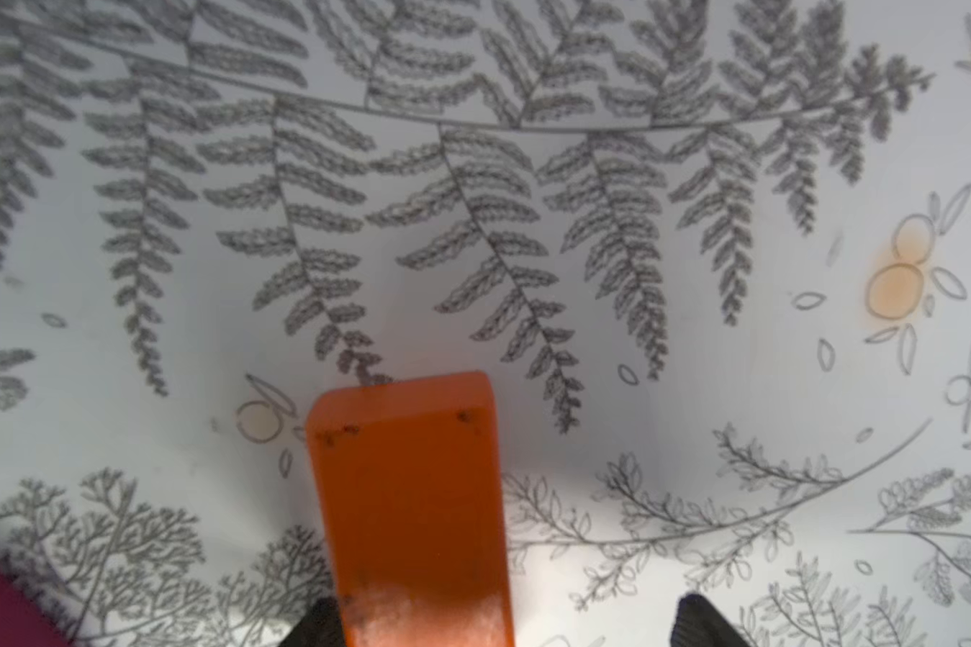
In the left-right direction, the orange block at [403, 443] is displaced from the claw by 0.6 inches to the left.
